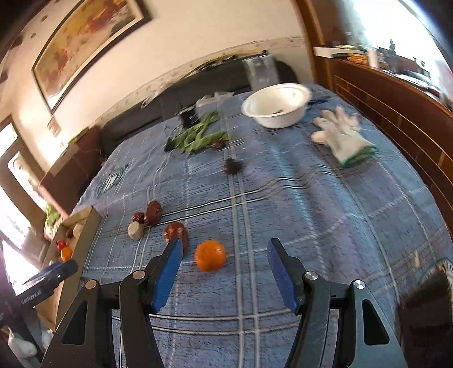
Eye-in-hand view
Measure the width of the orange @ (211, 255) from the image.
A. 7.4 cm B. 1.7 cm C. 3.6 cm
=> C
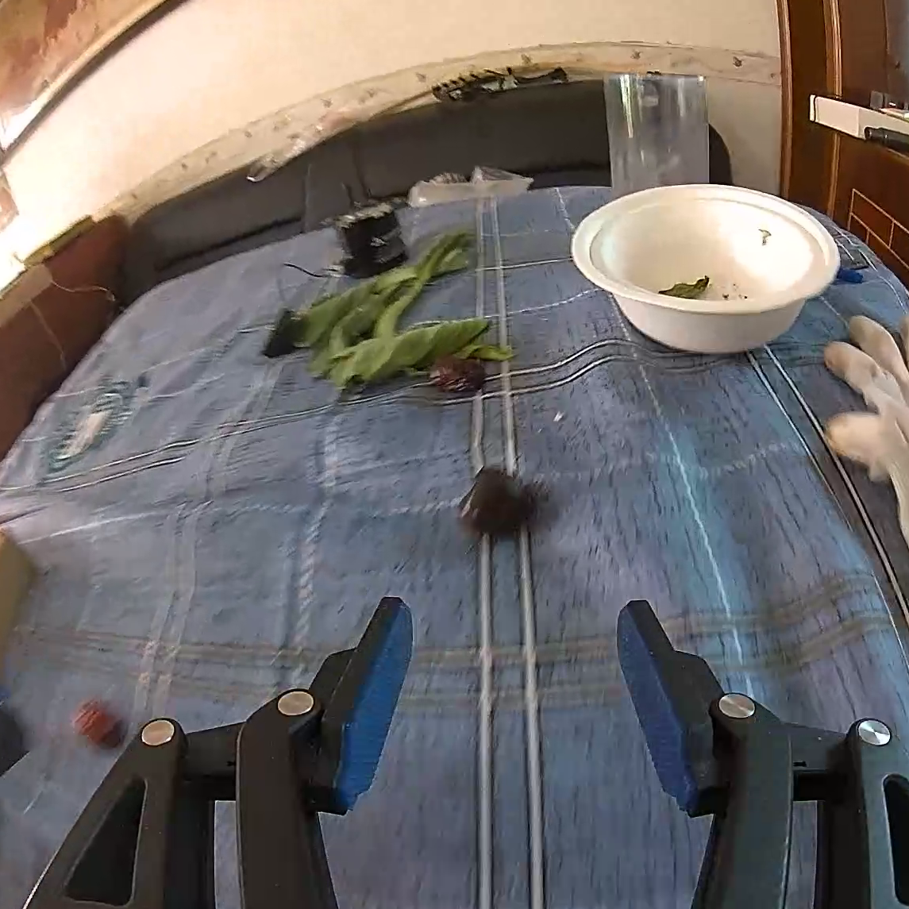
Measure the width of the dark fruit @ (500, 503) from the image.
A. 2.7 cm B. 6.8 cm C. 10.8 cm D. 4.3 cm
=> A
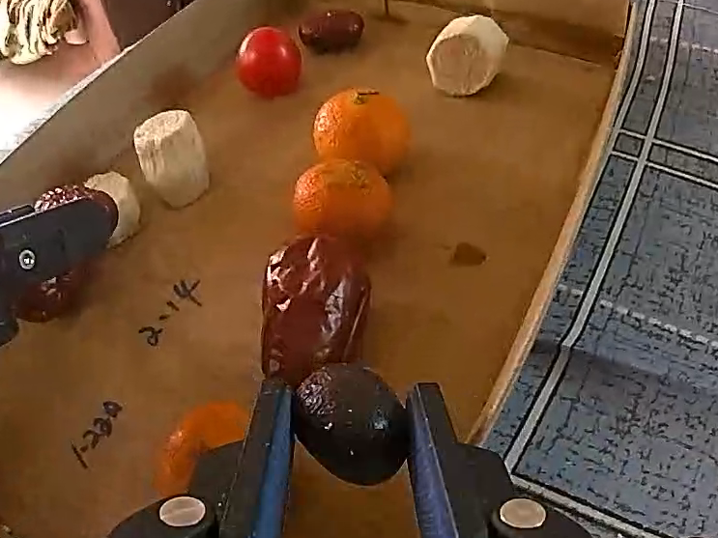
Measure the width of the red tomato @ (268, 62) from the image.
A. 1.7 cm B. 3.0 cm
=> B
